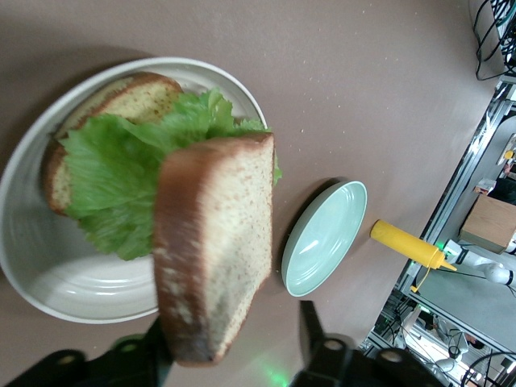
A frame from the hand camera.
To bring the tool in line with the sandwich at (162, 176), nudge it left.
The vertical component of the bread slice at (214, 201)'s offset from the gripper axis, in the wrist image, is 3 inches up.
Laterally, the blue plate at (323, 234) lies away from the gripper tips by 4 inches to the right.
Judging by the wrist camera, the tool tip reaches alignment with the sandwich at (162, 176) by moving up.
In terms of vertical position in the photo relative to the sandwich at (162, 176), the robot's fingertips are further down.
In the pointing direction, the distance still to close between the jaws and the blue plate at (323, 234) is 14 inches.
